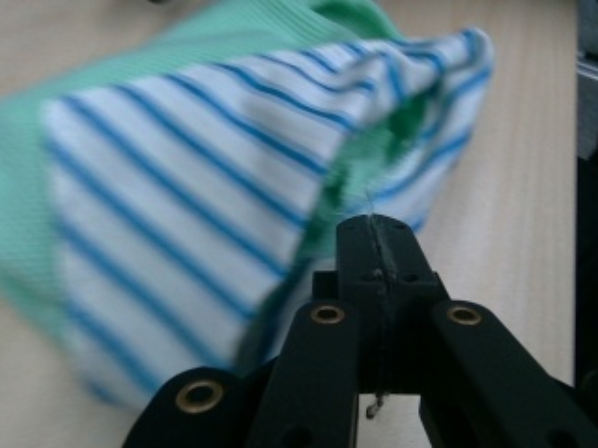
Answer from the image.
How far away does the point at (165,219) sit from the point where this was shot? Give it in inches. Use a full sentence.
The camera is separated from the point at (165,219) by 3.9 in.

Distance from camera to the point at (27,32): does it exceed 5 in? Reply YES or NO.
YES

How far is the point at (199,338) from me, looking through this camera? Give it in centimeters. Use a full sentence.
From the viewpoint of this photo, the point at (199,338) is 9.6 cm away.

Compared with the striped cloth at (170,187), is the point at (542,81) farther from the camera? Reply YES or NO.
YES

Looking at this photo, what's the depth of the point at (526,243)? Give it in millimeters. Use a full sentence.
The z-distance from the camera to the point at (526,243) is 155 mm.

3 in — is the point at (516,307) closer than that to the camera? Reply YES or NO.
NO

